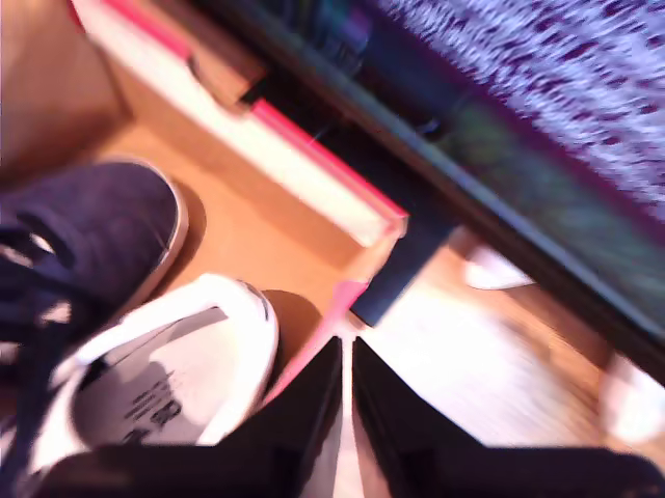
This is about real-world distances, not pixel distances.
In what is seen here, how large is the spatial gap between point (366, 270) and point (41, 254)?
15.4 cm

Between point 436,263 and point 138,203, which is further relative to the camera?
point 436,263

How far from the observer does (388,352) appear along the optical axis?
0.303 meters

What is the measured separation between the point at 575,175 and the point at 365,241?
0.088 meters

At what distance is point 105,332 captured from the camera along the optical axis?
8.11 inches

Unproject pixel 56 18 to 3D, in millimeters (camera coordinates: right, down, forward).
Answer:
(-146, -120, 244)

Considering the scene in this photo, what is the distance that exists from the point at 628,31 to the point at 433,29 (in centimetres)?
6.1

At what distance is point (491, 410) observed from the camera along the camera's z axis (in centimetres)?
30.2

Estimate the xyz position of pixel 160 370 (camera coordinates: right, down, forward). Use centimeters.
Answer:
(-9.3, 6.4, 24.7)

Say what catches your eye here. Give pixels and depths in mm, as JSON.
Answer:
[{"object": "blue shoes", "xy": [95, 229], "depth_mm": 239}]

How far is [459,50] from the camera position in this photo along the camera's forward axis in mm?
164

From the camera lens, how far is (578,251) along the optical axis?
0.192 m

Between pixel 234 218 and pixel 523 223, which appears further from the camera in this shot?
pixel 234 218

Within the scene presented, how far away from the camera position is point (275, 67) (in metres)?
0.218

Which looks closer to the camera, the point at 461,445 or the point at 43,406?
the point at 461,445

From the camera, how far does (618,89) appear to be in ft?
0.460

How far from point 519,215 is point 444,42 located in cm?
7.7

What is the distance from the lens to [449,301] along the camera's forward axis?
323 mm
